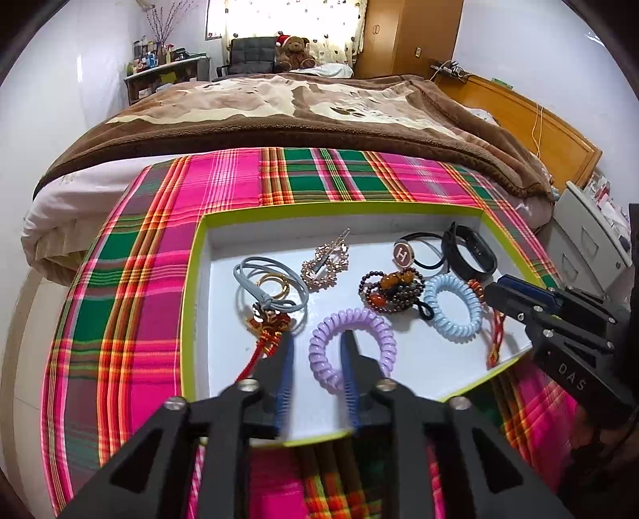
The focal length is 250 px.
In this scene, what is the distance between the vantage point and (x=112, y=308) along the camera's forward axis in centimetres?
13.7

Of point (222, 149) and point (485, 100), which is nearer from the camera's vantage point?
point (222, 149)

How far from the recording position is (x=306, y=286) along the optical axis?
162mm

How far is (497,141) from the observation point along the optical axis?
0.66 m

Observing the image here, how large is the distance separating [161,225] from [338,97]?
1034 millimetres

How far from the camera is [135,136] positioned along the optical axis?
0.35m

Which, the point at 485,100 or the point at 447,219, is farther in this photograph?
the point at 485,100

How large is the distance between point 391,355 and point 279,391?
84 millimetres

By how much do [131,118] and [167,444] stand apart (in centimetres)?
81.3

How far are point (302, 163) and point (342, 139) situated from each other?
0.19 metres

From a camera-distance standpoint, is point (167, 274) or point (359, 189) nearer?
point (167, 274)

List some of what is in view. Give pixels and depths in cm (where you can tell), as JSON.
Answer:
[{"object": "grey cabinet", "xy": [587, 248]}, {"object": "black band", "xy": [479, 250]}, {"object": "red knot charm", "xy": [270, 323], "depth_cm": 14.0}, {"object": "grey tie", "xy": [256, 264]}, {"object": "red beaded cord bracelet", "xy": [497, 331]}, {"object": "brown bead bracelet", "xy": [393, 290]}]

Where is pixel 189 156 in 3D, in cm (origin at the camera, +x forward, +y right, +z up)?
(28.1, -17.6, 16.5)

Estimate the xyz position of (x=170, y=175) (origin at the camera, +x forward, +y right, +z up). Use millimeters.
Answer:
(252, -182, 126)

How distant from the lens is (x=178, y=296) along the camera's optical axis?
0.507ft

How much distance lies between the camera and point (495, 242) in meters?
0.21

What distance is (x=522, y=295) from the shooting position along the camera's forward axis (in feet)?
0.40

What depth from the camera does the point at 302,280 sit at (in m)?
0.17
